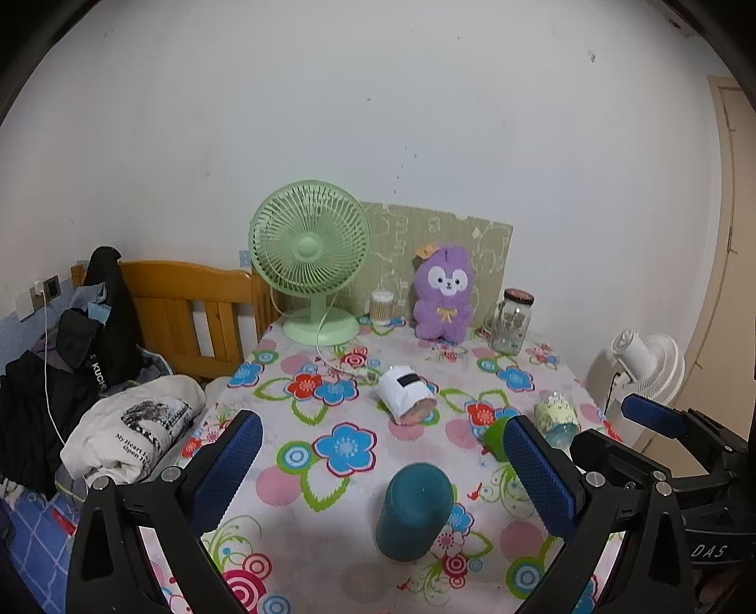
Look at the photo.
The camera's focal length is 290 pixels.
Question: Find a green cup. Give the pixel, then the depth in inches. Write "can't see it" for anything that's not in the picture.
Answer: (x=494, y=437), 13.8 in

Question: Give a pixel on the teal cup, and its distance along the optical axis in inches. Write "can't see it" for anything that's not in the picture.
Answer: (x=412, y=510), 7.2 in

